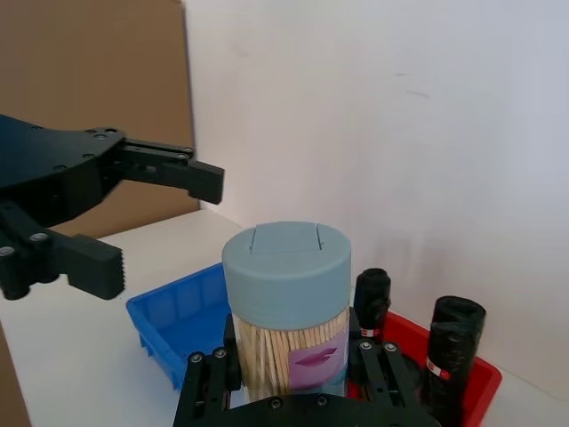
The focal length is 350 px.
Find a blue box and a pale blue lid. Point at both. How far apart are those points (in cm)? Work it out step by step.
Blue box: pixel (179, 318), depth ≈ 54.6 cm
Pale blue lid: pixel (287, 269), depth ≈ 11.0 cm
Offset in the image plane ≈ 21.9 cm
Depth offset = 54.6 - 11.0 = 43.6 cm
Distance = √(offset in the image plane² + depth offset²) = √(21.9² + 43.6²) = 48.8 cm
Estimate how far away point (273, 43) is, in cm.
63.0
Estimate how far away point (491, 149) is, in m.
0.425
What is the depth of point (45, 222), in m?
0.148
